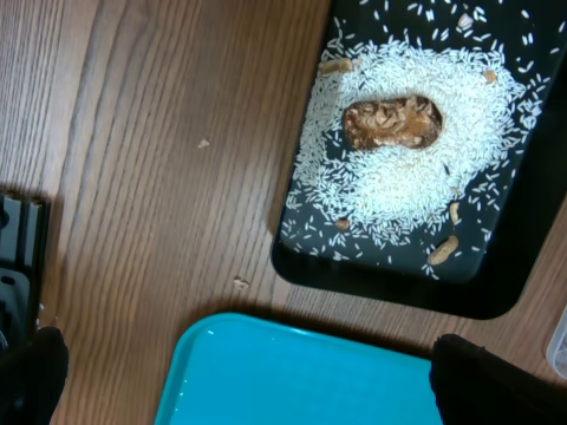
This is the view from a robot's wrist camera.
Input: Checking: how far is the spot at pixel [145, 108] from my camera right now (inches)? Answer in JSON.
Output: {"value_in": 10.8}
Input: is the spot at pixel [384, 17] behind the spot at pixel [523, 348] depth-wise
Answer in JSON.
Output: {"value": false}
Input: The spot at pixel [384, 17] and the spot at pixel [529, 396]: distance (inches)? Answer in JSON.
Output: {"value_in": 10.2}
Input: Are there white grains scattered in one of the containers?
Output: Yes, white grains resembling rice are scattered in one of the containers.
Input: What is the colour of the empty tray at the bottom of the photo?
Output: The empty tray at the bottom is bright blue.
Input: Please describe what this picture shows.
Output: The picture shows a wooden surface holding a black tray with white rice-like grains, a brown object and several small tan pieces, alongside a blue tray, with dark gripper parts visible near the lower edges.
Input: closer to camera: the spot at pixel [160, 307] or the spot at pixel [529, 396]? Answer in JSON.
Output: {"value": "spot at pixel [529, 396]"}
